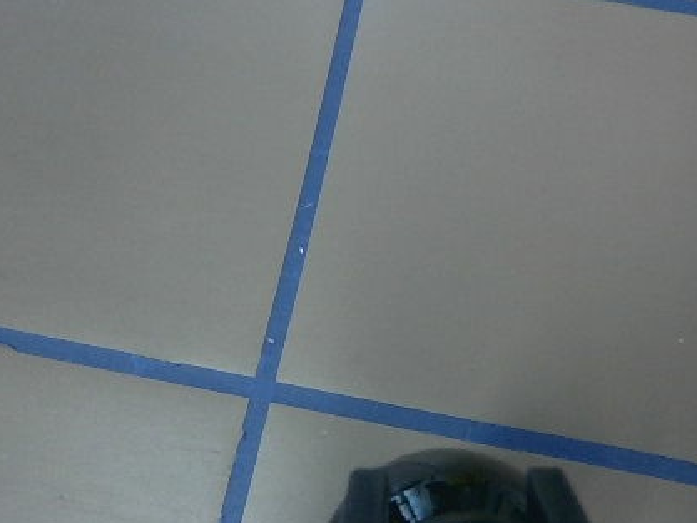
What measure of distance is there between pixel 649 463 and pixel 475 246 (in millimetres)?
128

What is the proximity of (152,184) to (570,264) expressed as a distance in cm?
21.3

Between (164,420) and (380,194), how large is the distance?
0.490 feet

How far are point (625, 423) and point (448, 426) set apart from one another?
0.268ft

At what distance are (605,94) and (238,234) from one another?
0.20 meters

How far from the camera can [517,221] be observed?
1.243 ft

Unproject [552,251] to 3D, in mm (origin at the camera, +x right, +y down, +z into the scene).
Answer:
(100, -5, 374)

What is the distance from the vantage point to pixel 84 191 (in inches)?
15.82

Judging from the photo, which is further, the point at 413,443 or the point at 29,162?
the point at 29,162

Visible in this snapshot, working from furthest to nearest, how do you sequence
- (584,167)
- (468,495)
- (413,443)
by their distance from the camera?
(584,167) > (413,443) > (468,495)

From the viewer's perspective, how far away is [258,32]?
415 millimetres

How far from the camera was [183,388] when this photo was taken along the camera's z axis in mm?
374

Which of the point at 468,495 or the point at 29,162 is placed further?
the point at 29,162

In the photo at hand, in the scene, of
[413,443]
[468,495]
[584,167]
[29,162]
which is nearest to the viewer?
[468,495]

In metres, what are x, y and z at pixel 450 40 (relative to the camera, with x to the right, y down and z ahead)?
(0.054, -0.117, 0.405)

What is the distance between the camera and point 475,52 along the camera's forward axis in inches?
15.83

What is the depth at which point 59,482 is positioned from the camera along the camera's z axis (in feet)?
1.21

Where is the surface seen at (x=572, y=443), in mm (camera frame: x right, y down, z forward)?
(103, 84, 352)

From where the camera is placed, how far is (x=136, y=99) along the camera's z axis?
412 millimetres

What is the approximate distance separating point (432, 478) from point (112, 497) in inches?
9.58

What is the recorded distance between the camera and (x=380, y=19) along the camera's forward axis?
1.349 feet

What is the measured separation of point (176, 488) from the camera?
36.3cm
